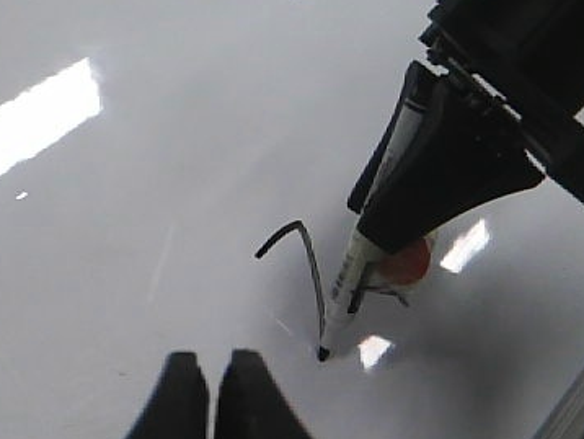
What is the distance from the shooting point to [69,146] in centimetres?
38.5

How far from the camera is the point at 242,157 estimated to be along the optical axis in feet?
1.383

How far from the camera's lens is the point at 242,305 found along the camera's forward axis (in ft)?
1.261

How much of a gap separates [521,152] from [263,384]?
0.231 m

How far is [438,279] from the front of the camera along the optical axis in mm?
436

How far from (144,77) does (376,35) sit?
0.157 meters

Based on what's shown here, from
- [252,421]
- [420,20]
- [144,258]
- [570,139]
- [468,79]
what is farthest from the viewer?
[420,20]

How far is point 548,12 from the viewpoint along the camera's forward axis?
293 millimetres

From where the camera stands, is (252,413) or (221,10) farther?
(221,10)

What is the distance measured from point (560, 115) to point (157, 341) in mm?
192

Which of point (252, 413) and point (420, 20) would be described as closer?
point (252, 413)

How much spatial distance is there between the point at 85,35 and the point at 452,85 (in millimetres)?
206

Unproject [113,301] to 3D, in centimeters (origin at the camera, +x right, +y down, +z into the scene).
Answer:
(-8.1, 3.7, 36.0)

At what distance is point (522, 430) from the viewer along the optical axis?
41.4 centimetres

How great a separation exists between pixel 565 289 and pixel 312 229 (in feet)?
0.495

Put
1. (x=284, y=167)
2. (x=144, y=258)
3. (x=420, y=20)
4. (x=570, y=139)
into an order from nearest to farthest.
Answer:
1. (x=570, y=139)
2. (x=144, y=258)
3. (x=284, y=167)
4. (x=420, y=20)

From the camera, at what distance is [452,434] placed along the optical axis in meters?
0.399

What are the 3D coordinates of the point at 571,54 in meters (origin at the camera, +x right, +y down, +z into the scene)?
(0.098, -0.059, 0.296)

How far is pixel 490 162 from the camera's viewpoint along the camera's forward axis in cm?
31.4

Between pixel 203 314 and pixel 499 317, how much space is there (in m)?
0.164

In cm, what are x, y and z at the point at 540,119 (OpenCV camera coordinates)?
(8.4, -3.4, 28.4)

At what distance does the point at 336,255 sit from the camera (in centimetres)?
41.7
